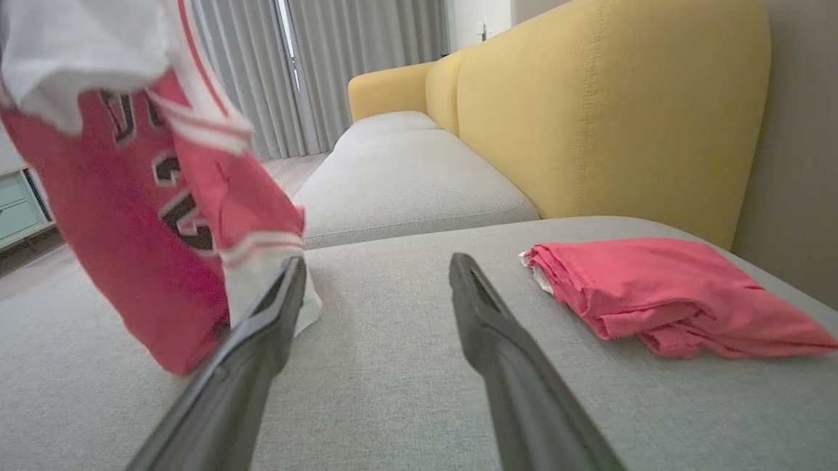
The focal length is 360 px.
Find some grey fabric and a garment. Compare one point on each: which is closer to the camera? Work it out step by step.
Grey fabric: pixel (406, 184), depth ≈ 78.8 cm
Garment: pixel (183, 224), depth ≈ 26.2 cm
Compare the depths: 26.2 < 78.8
Closer: garment
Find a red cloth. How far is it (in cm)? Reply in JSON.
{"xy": [652, 287], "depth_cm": 24.3}
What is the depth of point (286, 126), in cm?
372.5
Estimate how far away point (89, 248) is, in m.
0.236
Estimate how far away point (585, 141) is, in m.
0.571
